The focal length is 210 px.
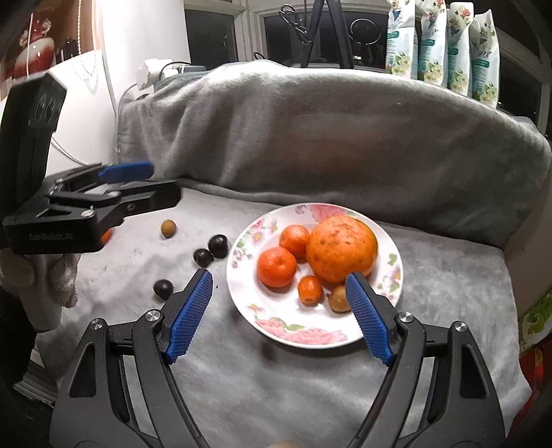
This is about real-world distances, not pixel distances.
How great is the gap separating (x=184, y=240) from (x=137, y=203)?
0.621ft

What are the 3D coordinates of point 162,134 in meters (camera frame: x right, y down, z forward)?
(-0.214, -0.154, 0.332)

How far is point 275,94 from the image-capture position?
0.222 metres

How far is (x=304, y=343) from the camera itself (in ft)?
0.468

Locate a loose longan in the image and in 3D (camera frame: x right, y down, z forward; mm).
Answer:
(168, 228), at (-161, 16, 285)

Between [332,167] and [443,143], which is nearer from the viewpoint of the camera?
[443,143]

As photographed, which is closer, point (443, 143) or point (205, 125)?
point (443, 143)

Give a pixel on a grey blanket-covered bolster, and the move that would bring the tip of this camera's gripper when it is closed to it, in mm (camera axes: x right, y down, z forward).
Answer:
(345, 137), offset (78, -131, 100)

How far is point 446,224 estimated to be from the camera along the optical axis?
229 mm

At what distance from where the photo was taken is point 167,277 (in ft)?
0.773

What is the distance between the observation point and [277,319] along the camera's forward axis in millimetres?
172

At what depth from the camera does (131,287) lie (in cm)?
22.3

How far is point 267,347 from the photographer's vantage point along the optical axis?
166mm

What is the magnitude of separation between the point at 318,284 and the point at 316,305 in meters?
0.024

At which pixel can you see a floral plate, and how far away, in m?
(304, 336), 0.152 m

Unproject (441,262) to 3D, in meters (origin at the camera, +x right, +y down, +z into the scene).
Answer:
(0.207, 0.056, 0.206)

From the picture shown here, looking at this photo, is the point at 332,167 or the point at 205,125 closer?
the point at 332,167

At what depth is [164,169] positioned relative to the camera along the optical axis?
0.376 metres

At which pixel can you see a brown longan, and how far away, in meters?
(338, 299), 0.173 meters

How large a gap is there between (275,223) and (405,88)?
22.4 cm

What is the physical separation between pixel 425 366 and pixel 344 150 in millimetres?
254

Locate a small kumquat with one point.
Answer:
(309, 289)
